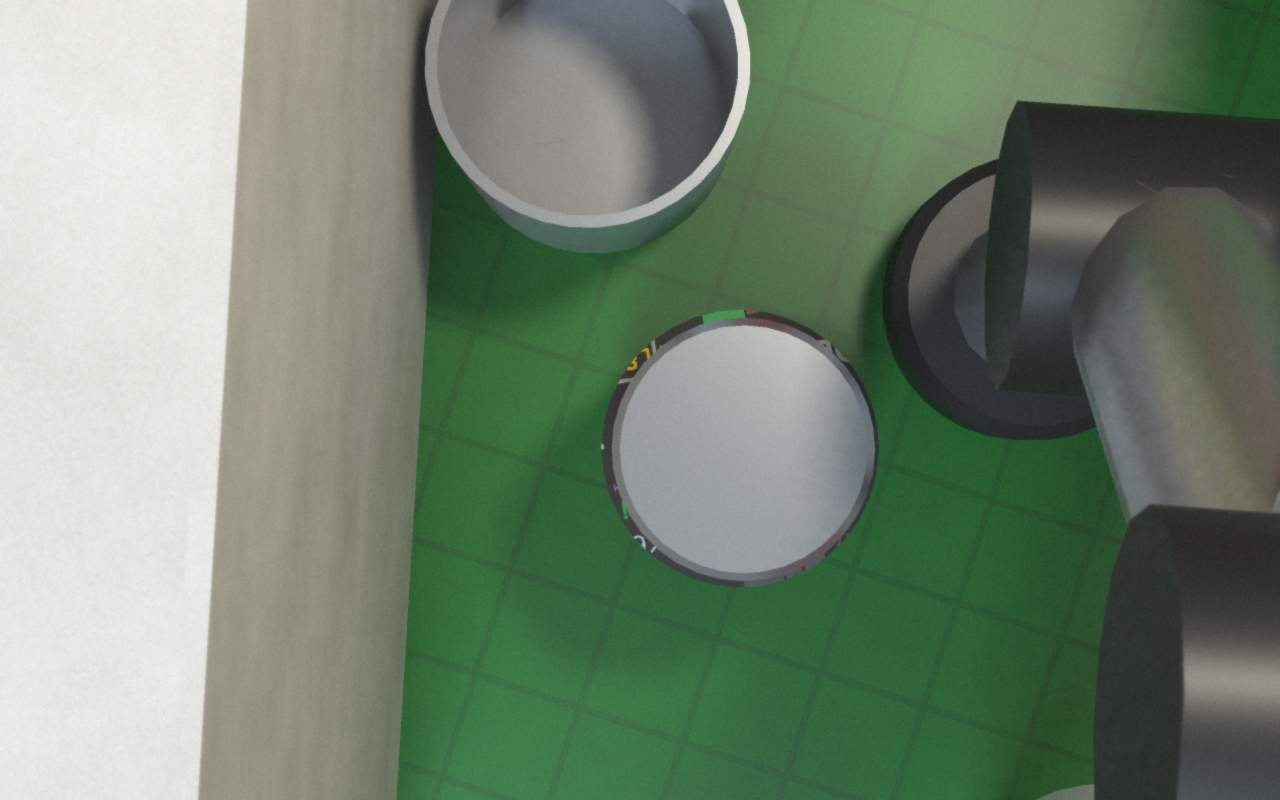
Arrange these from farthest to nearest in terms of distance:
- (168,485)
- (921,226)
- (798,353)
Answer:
(921,226) → (798,353) → (168,485)

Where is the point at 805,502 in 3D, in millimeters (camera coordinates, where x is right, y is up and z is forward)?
(40, -25, 587)

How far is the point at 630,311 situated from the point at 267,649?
0.28 meters

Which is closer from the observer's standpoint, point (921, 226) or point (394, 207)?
point (394, 207)

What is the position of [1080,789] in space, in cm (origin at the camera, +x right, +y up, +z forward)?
(12.6, -11.1, 68.6)

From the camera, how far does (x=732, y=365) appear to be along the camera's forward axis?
1.927 feet

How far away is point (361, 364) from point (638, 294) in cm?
16.5

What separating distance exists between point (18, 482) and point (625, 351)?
0.34 metres

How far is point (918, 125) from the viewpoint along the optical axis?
69.4 cm

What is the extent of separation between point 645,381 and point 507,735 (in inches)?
5.94

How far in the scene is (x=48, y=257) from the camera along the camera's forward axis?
14.39 inches

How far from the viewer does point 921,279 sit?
2.160 feet

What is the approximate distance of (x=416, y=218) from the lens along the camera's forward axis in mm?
649

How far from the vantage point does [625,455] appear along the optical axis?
0.59 metres

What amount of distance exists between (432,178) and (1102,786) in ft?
1.22

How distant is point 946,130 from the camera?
694 millimetres

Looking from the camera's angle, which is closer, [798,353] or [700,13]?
[798,353]

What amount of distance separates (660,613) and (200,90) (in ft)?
1.15

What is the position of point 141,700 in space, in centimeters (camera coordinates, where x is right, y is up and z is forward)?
(-7.6, -4.6, 36.5)

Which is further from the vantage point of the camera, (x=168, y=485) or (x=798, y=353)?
(x=798, y=353)

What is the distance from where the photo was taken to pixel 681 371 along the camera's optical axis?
1.927ft

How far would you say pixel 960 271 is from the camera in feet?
2.13

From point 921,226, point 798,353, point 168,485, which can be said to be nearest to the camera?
point 168,485
